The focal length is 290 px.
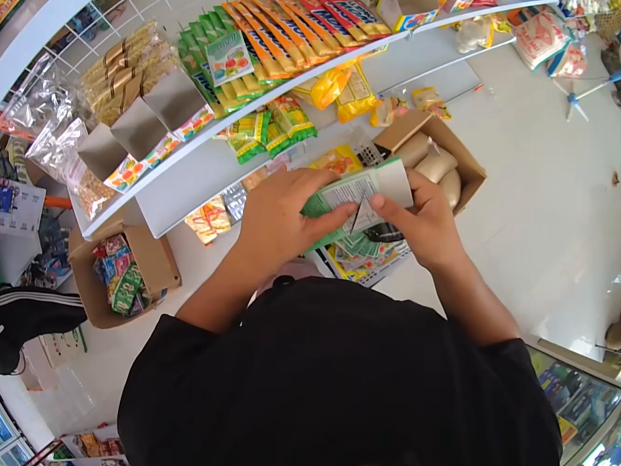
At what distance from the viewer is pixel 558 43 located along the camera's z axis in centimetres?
109.8

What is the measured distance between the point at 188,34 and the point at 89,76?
9.36 inches

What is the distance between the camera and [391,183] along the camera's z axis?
11.09 inches

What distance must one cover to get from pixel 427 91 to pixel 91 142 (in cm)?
138.4

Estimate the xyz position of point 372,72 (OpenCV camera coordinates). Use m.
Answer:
(0.319, -0.839, 1.309)

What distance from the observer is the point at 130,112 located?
0.387m

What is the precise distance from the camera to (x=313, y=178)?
0.277m

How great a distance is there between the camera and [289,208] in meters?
0.270

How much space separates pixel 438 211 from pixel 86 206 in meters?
0.628

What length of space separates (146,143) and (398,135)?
0.690 metres

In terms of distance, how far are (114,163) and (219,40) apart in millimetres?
305

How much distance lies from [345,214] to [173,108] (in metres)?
0.384

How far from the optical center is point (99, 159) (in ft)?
1.295

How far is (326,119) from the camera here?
827mm

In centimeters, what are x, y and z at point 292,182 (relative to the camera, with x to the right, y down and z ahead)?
(-1.7, -4.9, 27.5)

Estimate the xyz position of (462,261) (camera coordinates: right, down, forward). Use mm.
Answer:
(161, 32, 273)

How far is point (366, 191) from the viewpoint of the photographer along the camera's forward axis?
0.283m

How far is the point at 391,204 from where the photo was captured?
27.1 centimetres
